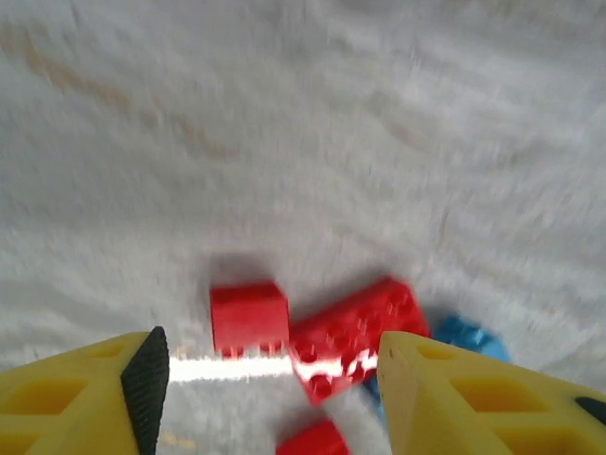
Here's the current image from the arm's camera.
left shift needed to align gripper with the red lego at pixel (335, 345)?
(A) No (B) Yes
A
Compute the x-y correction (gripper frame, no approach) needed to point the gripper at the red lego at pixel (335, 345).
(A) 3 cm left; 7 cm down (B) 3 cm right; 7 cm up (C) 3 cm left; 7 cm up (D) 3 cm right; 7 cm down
D
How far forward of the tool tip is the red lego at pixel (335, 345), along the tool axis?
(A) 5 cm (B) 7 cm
B
